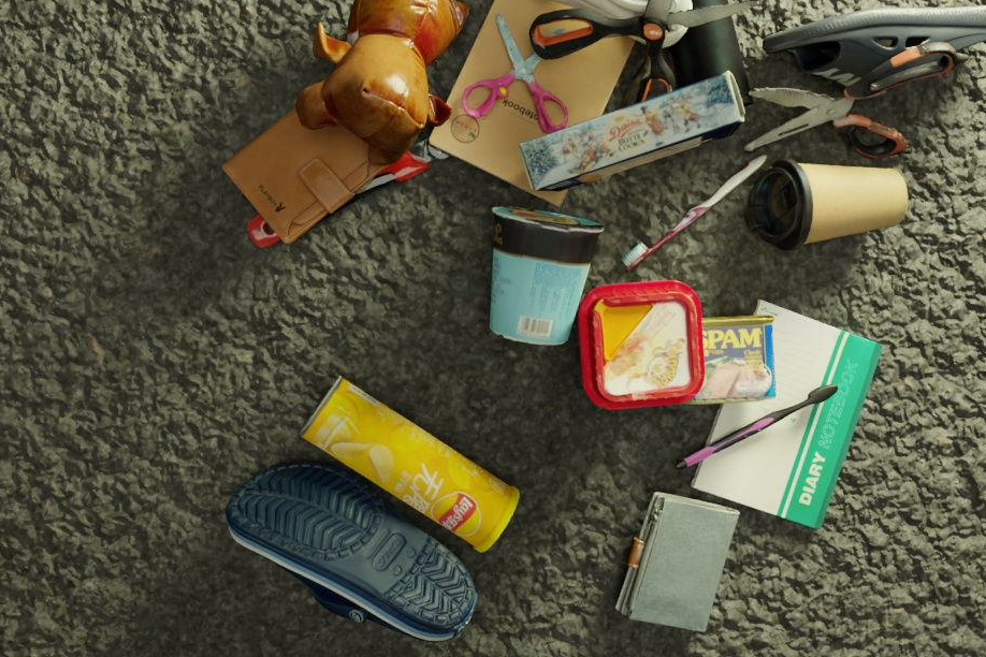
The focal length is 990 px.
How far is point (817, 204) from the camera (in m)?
0.953
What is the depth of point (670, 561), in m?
0.996
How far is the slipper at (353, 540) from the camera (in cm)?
94.8
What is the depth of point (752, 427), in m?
1.013
